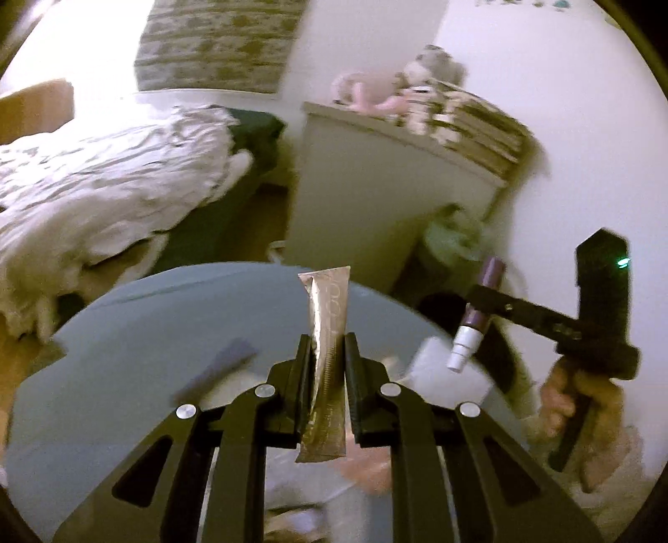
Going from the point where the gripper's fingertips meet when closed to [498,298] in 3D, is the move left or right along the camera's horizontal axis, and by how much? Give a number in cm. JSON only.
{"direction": "right", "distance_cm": 13.2}

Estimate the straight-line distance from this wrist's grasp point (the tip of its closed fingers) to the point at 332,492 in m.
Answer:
0.134

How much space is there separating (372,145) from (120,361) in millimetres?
625

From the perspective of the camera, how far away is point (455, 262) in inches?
20.79

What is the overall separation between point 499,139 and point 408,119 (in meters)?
0.389

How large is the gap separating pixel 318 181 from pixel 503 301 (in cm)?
54.2

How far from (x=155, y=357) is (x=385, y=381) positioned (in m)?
0.207

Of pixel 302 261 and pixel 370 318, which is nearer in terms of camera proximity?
pixel 370 318

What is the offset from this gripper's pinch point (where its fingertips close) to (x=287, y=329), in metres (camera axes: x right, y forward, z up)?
(-0.043, 0.135, -0.019)

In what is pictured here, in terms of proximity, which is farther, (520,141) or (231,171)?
(231,171)

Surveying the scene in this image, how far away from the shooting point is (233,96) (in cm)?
133.5

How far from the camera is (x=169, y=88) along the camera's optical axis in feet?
3.934

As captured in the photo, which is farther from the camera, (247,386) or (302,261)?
(302,261)

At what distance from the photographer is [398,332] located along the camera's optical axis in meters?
0.306

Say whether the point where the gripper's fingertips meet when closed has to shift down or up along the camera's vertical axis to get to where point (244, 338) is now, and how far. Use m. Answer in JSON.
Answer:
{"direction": "down", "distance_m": 0.025}

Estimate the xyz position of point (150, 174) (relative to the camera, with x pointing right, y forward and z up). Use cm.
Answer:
(-53.0, 58.6, 31.1)

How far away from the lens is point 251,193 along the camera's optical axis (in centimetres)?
122.2

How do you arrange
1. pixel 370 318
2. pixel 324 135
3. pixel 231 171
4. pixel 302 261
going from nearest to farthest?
pixel 370 318
pixel 324 135
pixel 302 261
pixel 231 171

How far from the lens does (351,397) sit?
81mm

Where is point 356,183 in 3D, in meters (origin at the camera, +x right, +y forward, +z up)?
(0.072, 0.617, 0.240)

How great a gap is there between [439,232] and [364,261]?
0.858ft

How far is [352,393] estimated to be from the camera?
0.081 m

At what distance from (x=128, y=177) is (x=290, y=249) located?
21.75 inches

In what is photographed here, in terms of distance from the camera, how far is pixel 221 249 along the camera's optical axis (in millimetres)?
865

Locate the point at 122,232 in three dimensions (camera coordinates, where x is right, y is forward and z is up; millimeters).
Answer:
(-374, 353, 83)

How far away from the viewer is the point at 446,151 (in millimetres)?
550

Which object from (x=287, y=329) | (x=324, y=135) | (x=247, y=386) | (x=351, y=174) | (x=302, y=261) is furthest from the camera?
(x=302, y=261)
